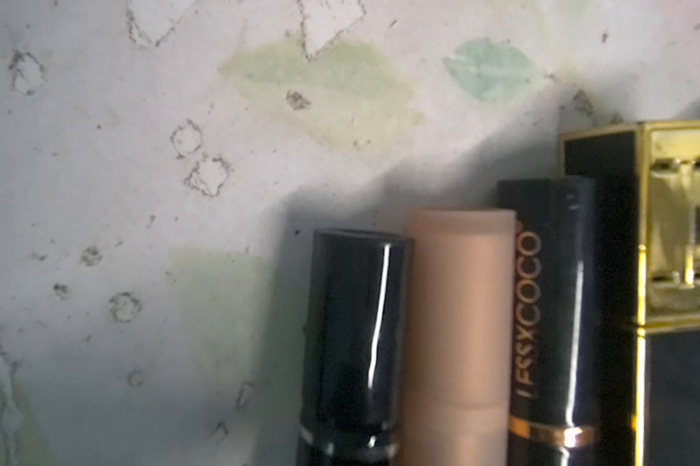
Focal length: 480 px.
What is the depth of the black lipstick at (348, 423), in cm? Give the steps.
True span ≈ 1.8 cm
Edges: (300, 419), (397, 427)
Span in pixels = √((397 − 300)² + (427 − 419)²) = 97 px
Distance = focal length × true span / span in pixels = 480 × 1.8 / 97 = 8.9 cm
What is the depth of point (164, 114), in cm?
10.0
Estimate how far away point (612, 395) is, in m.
0.10
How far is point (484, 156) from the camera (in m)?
0.11
